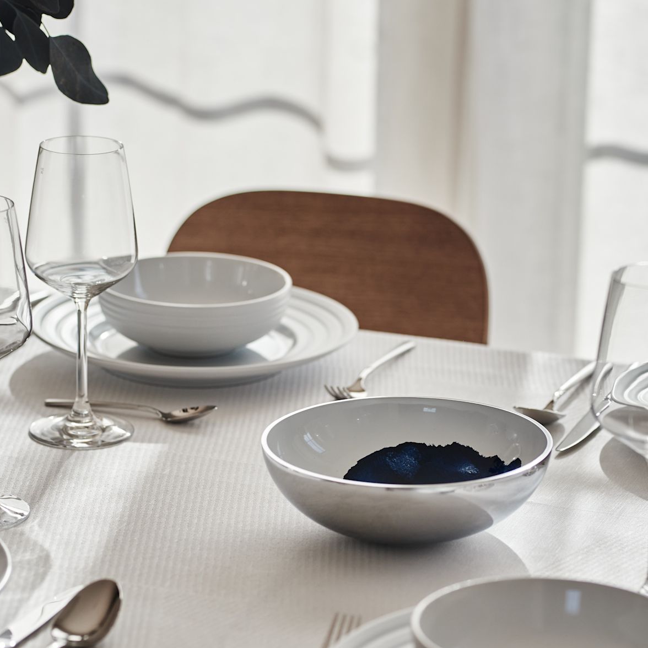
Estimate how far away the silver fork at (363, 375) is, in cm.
200.1
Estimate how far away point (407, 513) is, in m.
1.792
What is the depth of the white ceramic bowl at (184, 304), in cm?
203.9
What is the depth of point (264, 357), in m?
2.078
